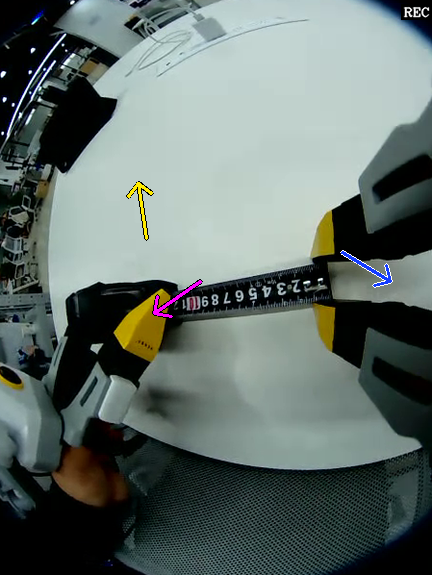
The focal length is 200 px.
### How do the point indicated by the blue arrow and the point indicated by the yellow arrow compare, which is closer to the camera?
the point indicated by the blue arrow

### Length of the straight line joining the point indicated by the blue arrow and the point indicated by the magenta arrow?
16.0 centimeters

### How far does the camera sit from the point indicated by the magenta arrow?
13.1 centimeters

